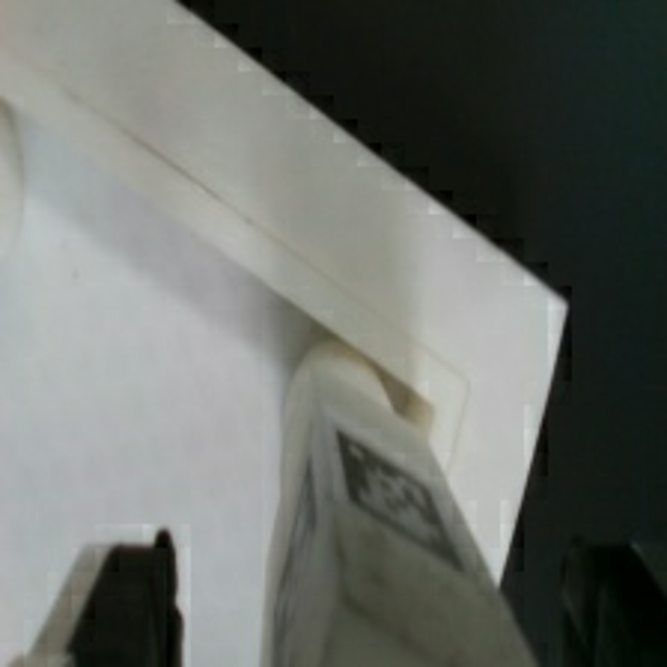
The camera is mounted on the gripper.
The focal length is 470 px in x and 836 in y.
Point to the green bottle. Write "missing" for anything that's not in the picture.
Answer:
missing
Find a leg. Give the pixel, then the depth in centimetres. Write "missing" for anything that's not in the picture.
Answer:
(376, 501), 6.9 cm
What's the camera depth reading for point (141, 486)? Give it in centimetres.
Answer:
14.4
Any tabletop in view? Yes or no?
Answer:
yes
